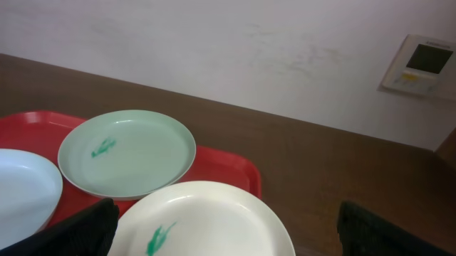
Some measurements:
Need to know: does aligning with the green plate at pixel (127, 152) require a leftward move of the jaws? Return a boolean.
True

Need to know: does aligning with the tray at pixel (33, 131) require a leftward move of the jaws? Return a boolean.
True

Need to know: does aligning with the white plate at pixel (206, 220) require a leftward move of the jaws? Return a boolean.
True

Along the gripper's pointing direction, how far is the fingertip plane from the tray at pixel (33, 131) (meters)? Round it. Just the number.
0.26

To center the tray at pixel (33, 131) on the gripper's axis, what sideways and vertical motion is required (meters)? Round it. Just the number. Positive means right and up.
[-0.31, -0.09]

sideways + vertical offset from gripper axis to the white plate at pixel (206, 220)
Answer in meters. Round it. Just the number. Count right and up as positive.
[-0.02, -0.15]

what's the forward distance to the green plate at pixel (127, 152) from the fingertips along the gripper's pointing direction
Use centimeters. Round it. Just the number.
24

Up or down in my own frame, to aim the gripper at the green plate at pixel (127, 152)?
down

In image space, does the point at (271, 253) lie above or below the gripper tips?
Below

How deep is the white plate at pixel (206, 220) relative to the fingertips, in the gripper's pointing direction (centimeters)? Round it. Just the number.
14

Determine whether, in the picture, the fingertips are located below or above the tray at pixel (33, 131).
Below

